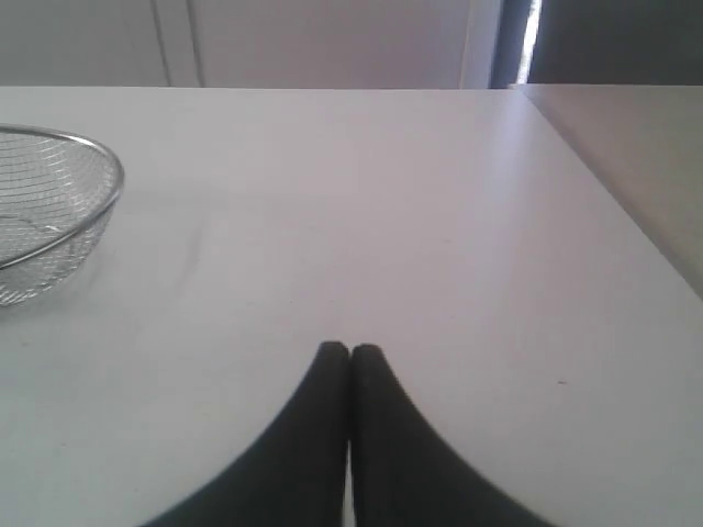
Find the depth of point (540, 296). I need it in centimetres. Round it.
37 cm
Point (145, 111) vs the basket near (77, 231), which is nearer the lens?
The basket near (77, 231)
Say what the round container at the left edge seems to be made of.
It seems to be made of metal wire mesh.
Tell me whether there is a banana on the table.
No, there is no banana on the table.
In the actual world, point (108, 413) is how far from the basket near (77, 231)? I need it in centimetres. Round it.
11 cm
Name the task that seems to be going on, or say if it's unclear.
Unclear, nothing is being handled
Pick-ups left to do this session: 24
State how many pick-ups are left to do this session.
24 pick-ups
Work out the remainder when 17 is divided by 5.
2
